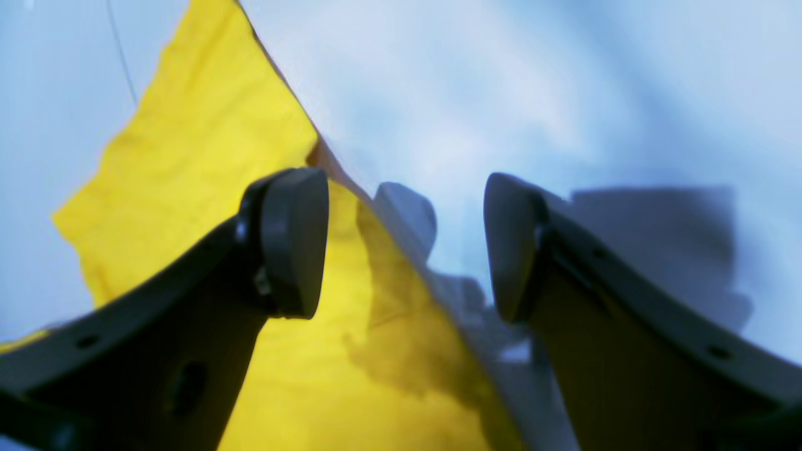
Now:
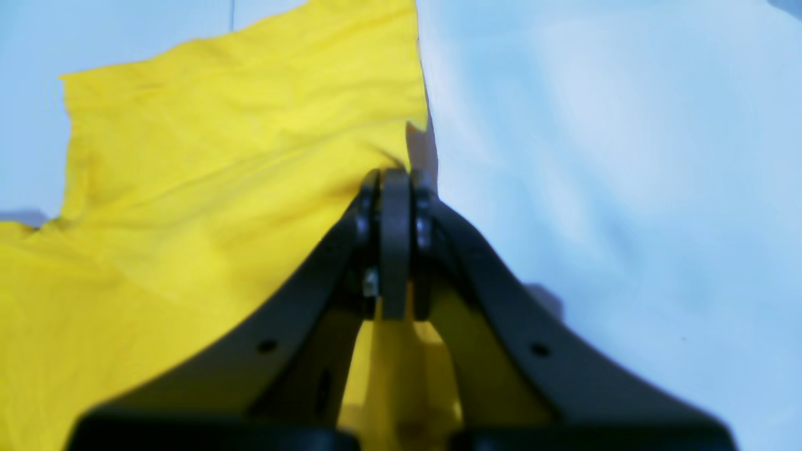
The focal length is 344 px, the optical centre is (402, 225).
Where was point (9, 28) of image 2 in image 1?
[21, 176]
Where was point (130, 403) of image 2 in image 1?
on the gripper
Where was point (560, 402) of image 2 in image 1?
on the gripper
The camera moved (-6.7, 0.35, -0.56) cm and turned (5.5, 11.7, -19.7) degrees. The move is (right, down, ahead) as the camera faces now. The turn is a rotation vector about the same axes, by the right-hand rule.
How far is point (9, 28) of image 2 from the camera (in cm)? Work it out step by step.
Match in image 1: (21, 176)
Lens distortion: too large to triangulate
Estimated depth ≈ 21.6 cm
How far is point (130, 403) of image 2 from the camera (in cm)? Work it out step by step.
Match in image 1: it moves with the camera, so can't triangulate
Estimated depth ≈ 4.6 cm
